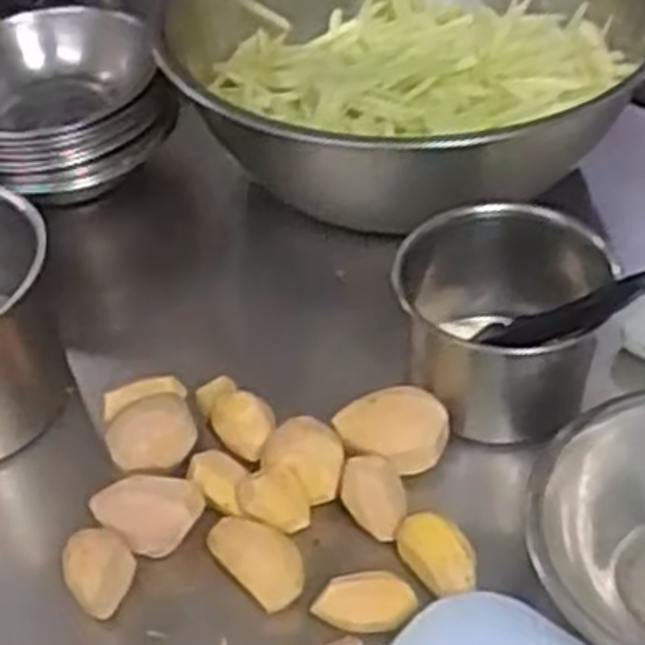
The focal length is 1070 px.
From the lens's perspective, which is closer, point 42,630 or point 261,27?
point 42,630

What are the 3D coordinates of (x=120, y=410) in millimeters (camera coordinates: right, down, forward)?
(-117, 51, 611)

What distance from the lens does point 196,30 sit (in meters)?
0.84

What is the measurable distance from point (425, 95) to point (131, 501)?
34.6 cm

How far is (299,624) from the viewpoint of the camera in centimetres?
52.8

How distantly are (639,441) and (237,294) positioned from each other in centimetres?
34.0

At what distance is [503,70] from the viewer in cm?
72.7

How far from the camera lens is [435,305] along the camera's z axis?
0.68 m

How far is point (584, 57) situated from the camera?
2.456ft

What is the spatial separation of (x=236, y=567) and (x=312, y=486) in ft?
0.20

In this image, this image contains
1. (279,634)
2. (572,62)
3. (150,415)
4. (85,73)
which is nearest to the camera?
(279,634)

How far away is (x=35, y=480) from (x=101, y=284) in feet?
0.77

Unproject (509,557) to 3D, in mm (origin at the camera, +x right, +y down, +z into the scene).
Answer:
(108, 136, 615)

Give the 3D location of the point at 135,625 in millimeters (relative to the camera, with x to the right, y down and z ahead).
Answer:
(-98, 158, 544)

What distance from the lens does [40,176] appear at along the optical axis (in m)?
0.73

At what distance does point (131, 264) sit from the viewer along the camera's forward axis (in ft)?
2.73

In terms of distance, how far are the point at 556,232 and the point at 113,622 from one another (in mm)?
326

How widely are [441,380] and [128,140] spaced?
0.991ft

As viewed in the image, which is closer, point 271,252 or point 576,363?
point 576,363

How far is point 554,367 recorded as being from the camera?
562 millimetres

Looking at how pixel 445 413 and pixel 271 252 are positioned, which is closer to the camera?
pixel 445 413

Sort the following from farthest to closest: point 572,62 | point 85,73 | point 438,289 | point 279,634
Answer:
point 85,73 > point 572,62 > point 438,289 > point 279,634

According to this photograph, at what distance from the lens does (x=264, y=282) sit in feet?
2.58
